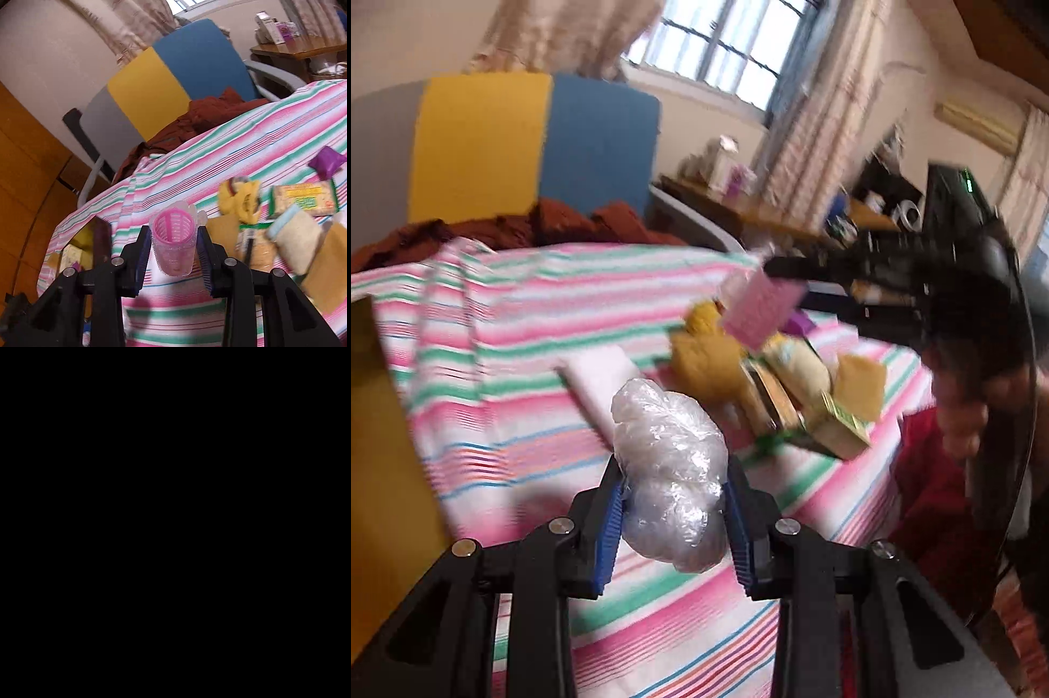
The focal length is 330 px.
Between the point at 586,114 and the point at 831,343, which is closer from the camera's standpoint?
the point at 831,343

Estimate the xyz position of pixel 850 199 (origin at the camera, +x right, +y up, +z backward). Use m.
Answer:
(1.098, 1.090, -2.031)

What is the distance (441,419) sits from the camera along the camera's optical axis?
0.570ft

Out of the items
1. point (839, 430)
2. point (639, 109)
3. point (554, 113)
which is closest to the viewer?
point (839, 430)

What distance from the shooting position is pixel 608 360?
277 millimetres

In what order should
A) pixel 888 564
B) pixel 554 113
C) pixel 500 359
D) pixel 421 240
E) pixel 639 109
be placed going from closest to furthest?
pixel 888 564, pixel 500 359, pixel 421 240, pixel 554 113, pixel 639 109

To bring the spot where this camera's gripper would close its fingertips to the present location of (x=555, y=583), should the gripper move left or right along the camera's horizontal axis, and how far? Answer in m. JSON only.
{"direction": "left", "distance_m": 0.020}

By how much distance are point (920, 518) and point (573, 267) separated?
48.8cm

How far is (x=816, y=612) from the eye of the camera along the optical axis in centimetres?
4.8

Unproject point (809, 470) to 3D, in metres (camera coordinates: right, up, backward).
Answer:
(0.101, -0.108, -0.273)

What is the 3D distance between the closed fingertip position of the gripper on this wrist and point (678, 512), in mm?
31

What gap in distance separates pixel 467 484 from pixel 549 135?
0.95 meters

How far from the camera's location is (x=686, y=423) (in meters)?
0.12

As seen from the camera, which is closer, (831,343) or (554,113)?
(831,343)

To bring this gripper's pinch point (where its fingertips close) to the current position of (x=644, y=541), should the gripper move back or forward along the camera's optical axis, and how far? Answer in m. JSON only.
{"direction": "back", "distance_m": 0.032}

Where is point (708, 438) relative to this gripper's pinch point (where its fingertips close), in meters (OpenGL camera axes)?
(0.014, 0.012, 0.009)

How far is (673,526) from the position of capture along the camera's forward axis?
0.10 m

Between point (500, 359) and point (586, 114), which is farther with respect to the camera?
point (586, 114)

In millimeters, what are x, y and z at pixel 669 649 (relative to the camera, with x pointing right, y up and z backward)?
(-13, -163, -124)

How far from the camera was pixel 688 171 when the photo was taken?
52.66 inches

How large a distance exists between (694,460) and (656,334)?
26.8 cm

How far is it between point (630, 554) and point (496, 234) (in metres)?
0.78

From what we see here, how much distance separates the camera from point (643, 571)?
15.9 cm

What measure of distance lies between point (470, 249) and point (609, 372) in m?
0.31

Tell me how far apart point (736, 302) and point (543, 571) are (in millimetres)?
210

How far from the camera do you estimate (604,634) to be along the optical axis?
0.12 m

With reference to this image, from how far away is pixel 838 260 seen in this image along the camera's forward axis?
0.601 ft
